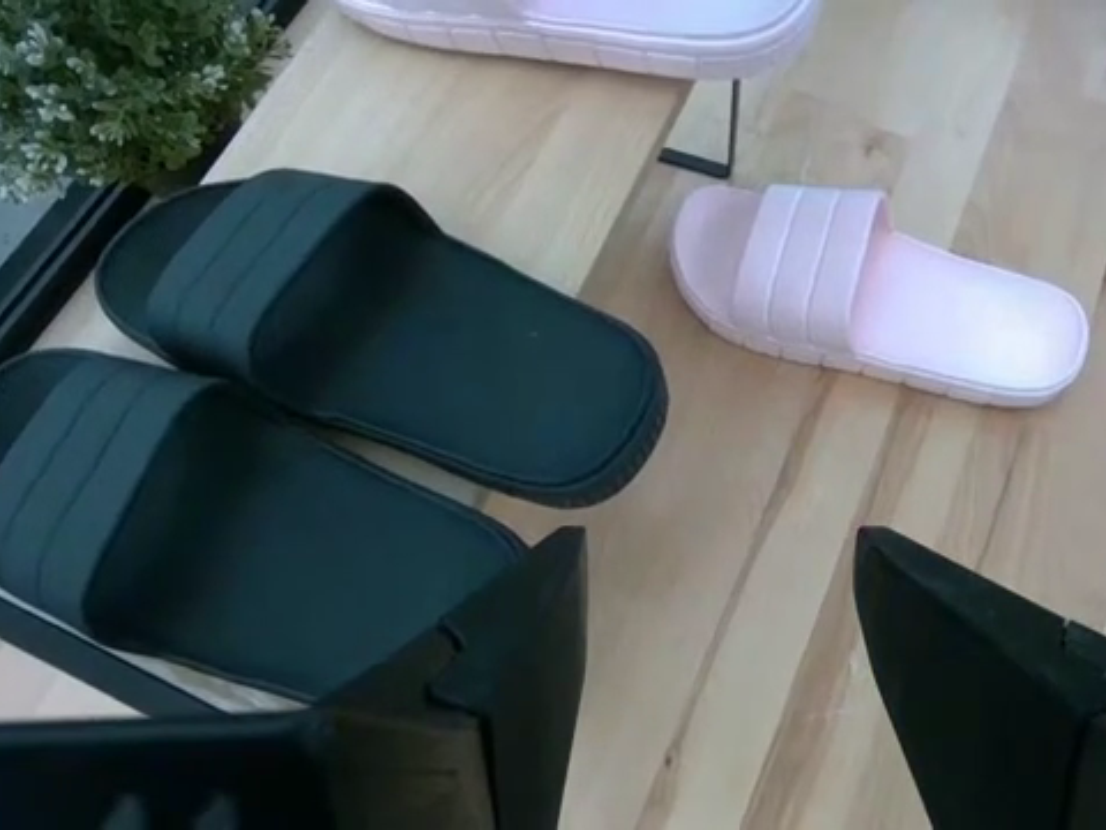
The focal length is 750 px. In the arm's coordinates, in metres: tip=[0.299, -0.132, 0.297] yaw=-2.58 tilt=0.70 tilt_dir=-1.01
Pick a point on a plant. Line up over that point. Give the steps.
Plant: at (102, 84)
Spot straight below the gripper: (676, 657)
Gap right in the image ≈ -0.279 m
Gap up in the image ≈ 0.259 m
Image right, in the arm's axes = (cos(yaw), sin(yaw)) = (cos(-2.58), sin(-2.58)) = (-0.846, -0.533)
Image up, in the arm's axes = (-sin(yaw), cos(yaw)) = (0.533, -0.846)
Move = gap right × image right + gap up × image up = -0.279 × (-0.846, -0.533) + 0.259 × (0.533, -0.846) = (0.374, -0.070) m
New position = tip + move = (0.299, -0.132) + (0.374, -0.070) = (0.673, -0.202) m
Length of the move = √(0.374² + (-0.070)²) = 0.380 m
Lined up before moving (within 0.02 m)? 0.380 ≥ 0.02, so no
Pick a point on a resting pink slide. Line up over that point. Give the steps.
Resting pink slide: at (814, 287)
Spot straight below the gripper: (676, 657)
Gap right in the image ≈ 0.078 m
Gap up in the image ≈ 0.194 m
Image right, in the arm's axes = (cos(yaw), sin(yaw)) = (cos(-2.58), sin(-2.58)) = (-0.846, -0.533)
Image up, in the arm's axes = (-sin(yaw), cos(yaw)) = (0.533, -0.846)
Move = gap right × image right + gap up × image up = 0.078 × (-0.846, -0.533) + 0.194 × (0.533, -0.846) = (0.037, -0.206) m
New position = tip + move = (0.299, -0.132) + (0.037, -0.206) = (0.336, -0.338) m
Length of the move = √(0.037² + (-0.206)²) = 0.209 m
Lined up before moving (within 0.02 m)? 0.209 ≥ 0.02, so no
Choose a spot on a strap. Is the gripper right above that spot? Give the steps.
Strap: at (814, 229)
Spot straight below the gripper: (676, 657)
Gap right in the image ≈ 0.081 m
Gap up in the image ≈ 0.229 m
Image right, in the arm's axes = (cos(yaw), sin(yaw)) = (cos(-2.58), sin(-2.58)) = (-0.846, -0.533)
Image up, in the arm's axes = (-sin(yaw), cos(yaw)) = (0.533, -0.846)
Move = gap right × image right + gap up × image up = 0.081 × (-0.846, -0.533) + 0.229 × (0.533, -0.846) = (0.054, -0.237) m
New position = tip + move = (0.299, -0.132) + (0.054, -0.237) = (0.353, -0.369) m
Length of the move = √(0.054² + (-0.237)²) = 0.243 m
Lined up (within 0.02 m)? 0.243 ≥ 0.02, so no
